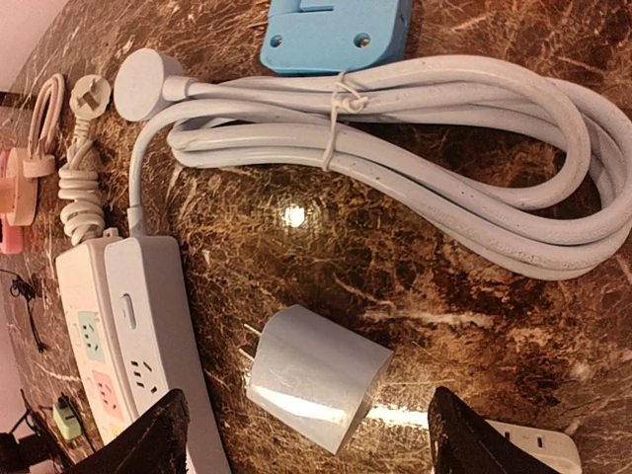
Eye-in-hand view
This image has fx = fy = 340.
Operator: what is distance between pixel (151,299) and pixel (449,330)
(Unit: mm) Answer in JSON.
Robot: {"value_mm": 131}
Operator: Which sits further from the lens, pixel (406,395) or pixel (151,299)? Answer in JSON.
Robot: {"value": "pixel (151,299)"}
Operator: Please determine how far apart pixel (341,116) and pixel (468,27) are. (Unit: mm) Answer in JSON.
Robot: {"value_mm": 59}
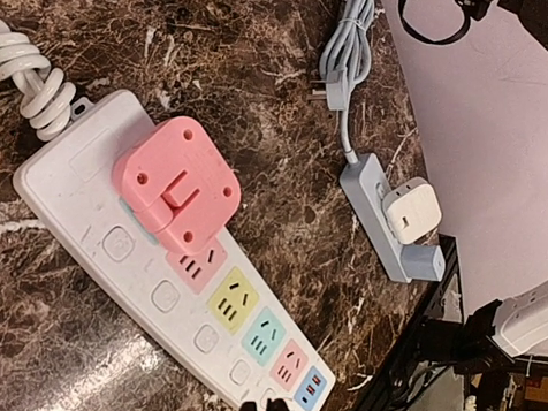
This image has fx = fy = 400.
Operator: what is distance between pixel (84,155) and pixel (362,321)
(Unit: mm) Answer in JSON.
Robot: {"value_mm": 350}
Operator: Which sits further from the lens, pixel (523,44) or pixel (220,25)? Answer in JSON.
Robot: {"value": "pixel (523,44)"}
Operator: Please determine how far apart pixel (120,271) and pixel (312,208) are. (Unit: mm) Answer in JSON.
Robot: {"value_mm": 205}
